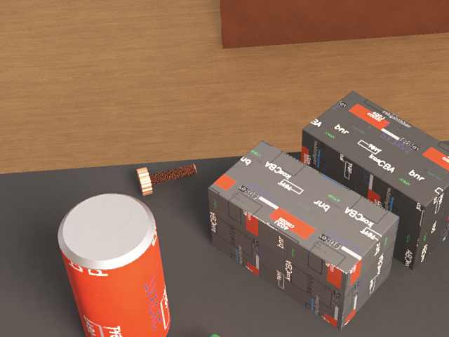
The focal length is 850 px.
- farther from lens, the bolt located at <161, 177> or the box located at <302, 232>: The bolt
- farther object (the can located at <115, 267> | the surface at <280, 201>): The surface at <280, 201>
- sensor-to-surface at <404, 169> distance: 65 cm
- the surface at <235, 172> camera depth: 67 cm
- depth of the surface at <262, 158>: 68 cm
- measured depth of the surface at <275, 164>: 67 cm
